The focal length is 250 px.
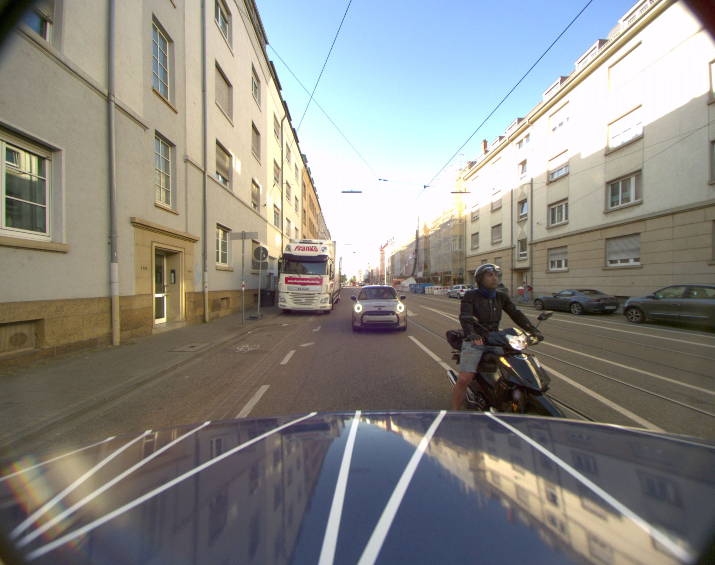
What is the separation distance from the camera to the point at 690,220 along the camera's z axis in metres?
10.8

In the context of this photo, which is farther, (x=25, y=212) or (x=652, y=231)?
(x=652, y=231)

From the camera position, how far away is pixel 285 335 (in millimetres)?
8008

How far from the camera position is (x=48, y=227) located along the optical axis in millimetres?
4533

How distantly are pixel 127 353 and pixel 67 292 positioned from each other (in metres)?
1.63

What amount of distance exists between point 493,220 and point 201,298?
2624 centimetres

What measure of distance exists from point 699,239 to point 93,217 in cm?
2048

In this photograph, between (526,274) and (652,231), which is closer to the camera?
(652,231)

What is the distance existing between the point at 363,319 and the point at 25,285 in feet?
21.4

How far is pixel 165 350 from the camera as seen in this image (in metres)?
5.86

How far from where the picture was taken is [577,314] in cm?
1216

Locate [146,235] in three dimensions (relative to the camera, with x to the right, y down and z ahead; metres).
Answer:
(-5.51, -1.29, 6.51)

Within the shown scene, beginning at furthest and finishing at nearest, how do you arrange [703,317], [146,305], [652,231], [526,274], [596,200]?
[526,274], [596,200], [652,231], [703,317], [146,305]

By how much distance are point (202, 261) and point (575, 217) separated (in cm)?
2128

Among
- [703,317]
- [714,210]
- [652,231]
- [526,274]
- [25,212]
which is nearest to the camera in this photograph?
[25,212]

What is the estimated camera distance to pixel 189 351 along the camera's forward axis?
5.86 meters

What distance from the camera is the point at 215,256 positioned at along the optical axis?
10009 mm

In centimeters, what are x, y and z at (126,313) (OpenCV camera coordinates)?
(-550, 67, 594)

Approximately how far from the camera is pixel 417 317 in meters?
11.5

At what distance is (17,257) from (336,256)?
11.0 meters

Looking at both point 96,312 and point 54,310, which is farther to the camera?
point 96,312

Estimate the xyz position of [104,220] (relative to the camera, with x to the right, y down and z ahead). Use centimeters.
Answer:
(-548, -139, 540)

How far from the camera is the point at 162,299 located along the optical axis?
7.62 meters
